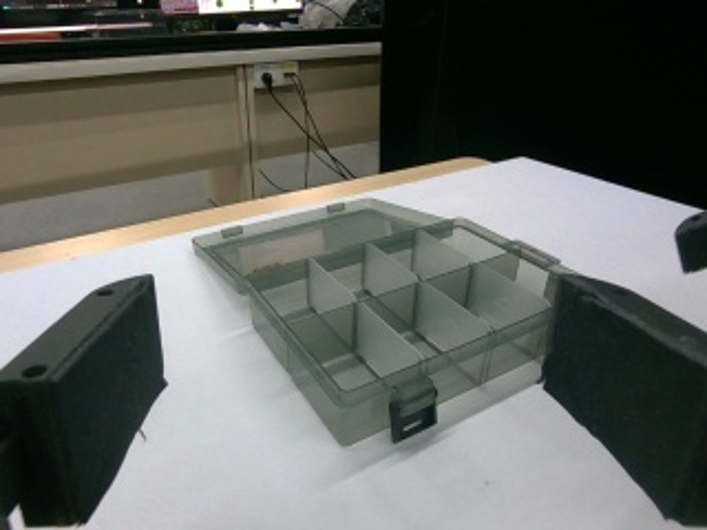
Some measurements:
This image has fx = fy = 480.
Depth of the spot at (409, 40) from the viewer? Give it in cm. ~140.2 centimeters
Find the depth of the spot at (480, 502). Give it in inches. ~8.8 inches
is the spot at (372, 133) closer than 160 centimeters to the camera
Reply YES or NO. NO
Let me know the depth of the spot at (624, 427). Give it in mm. ~84 millimeters
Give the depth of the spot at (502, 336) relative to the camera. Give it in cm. ~27.1 centimeters
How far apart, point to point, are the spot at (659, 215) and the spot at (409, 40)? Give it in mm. ~1039 millimeters
